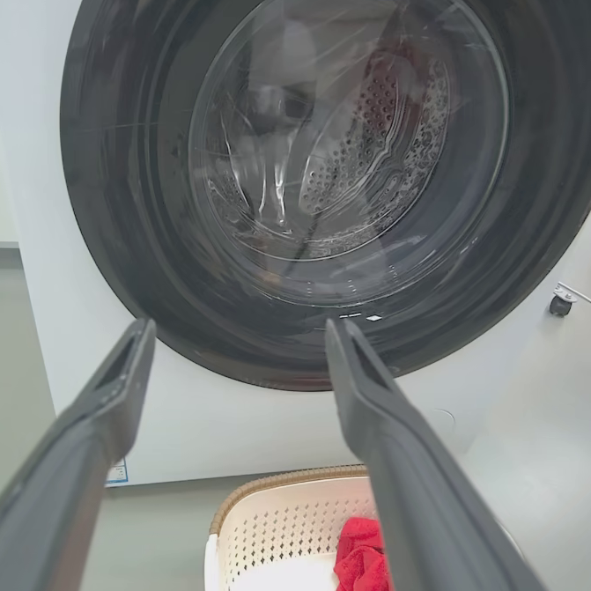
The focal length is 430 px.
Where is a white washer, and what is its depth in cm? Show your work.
Position in the image: (219, 207)
Edges: (19, 232), (575, 232)
Size in the image = 575 - 19 = 556 px
True size ≈ 56.2 cm
Depth = focal length · true size / size in the image = 430 · 56.2 / 556 = 43.5 cm
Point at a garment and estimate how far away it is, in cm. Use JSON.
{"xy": [375, 587], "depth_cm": 46.3}
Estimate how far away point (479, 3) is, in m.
0.323
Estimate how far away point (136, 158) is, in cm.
36.2
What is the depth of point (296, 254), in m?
0.472
